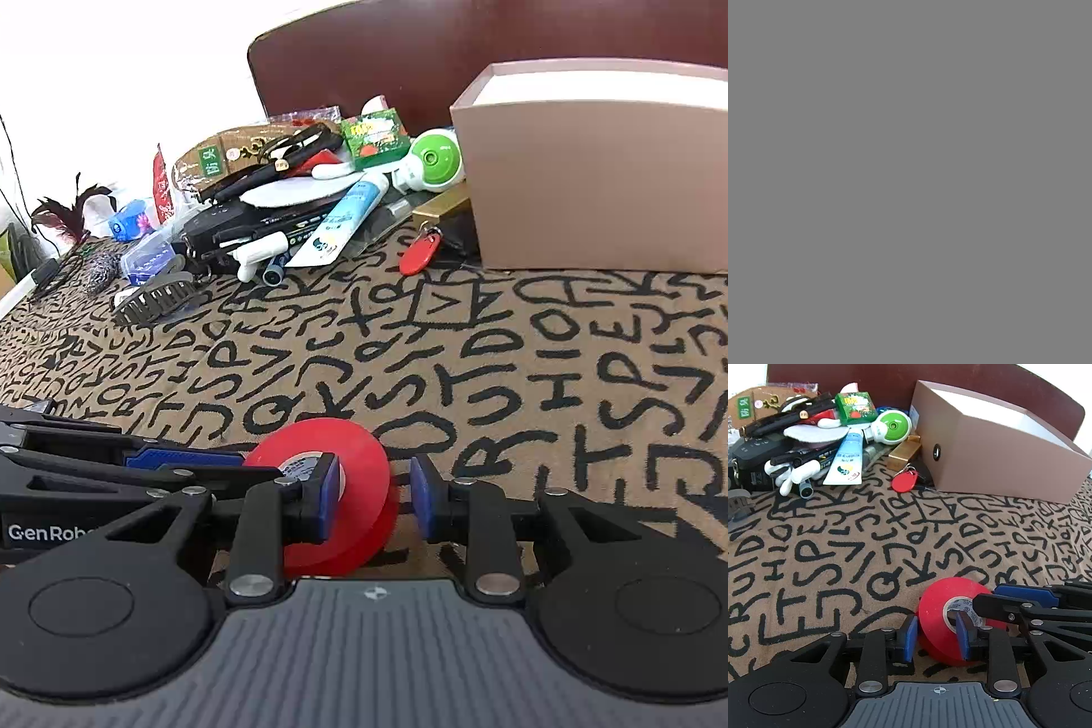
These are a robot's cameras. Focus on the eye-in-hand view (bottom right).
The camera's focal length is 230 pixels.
1. What's the range from the camera to the green-and-white round gadget at 892,427, in centimeters?
32.0
2. Ignore everything else; how wide is the red key tag at 904,480, in centimeters?
3.5
